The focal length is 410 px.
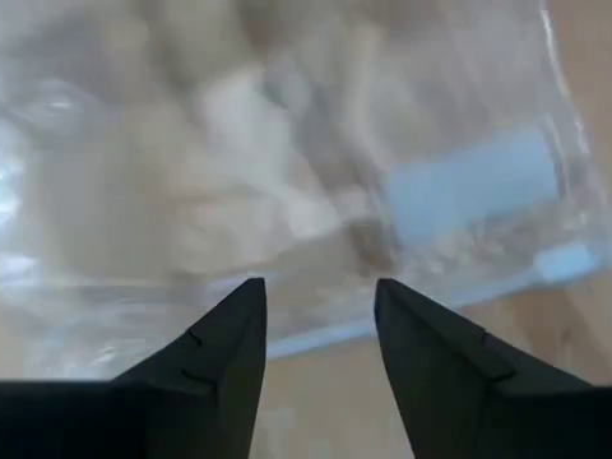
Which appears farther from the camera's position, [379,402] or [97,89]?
[97,89]

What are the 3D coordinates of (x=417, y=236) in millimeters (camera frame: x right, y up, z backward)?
(36, -2, -138)

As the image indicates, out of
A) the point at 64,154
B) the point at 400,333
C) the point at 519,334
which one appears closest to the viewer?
the point at 400,333

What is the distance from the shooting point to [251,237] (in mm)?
143

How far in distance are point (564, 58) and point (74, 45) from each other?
0.179m

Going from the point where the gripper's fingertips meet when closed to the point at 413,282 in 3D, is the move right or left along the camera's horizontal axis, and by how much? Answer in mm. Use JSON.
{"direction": "right", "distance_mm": 30}

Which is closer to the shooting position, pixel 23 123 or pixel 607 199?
pixel 607 199

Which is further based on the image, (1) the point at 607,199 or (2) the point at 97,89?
(2) the point at 97,89

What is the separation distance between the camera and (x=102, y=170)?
0.152m

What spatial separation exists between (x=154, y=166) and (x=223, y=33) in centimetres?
5.6

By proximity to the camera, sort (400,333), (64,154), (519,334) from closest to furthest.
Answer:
(400,333) < (519,334) < (64,154)

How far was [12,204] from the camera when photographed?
0.506 feet

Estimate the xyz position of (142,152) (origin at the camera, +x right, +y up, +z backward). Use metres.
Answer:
(-0.061, 0.029, -0.151)

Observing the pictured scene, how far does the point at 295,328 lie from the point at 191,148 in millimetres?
74

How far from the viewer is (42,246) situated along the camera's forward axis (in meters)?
0.151

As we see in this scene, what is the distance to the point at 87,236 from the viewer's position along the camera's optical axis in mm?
150

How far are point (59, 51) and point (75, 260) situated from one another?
85 mm

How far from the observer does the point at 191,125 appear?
150 millimetres

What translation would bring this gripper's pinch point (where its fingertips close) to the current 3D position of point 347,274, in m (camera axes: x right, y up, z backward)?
(0.008, 0.003, -0.029)

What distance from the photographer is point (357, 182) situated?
0.142 metres

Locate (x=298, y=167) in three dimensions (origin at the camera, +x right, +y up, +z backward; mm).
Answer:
(-3, 22, -144)

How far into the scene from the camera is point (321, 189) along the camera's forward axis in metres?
0.143

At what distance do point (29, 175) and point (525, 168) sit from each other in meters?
0.180

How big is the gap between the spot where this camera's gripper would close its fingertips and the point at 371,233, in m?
0.038

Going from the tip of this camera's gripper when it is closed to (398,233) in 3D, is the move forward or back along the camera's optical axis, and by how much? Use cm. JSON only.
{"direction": "forward", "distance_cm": 2.9}

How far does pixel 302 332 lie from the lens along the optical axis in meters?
0.138
